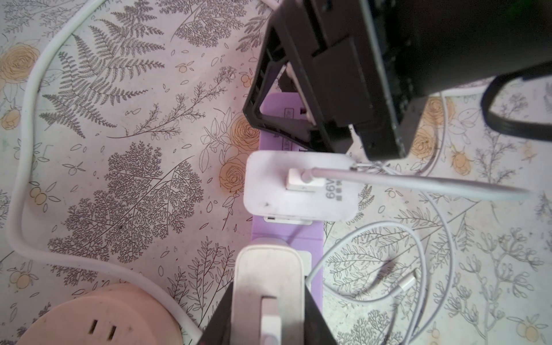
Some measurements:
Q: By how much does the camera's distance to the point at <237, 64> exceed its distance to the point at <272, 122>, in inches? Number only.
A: 2.6
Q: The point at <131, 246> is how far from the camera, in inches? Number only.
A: 6.2
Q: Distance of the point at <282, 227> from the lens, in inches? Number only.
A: 5.0
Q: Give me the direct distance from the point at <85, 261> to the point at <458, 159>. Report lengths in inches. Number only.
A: 13.0
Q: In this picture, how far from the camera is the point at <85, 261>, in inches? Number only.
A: 6.1
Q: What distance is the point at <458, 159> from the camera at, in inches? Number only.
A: 7.0
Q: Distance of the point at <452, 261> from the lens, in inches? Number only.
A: 6.2
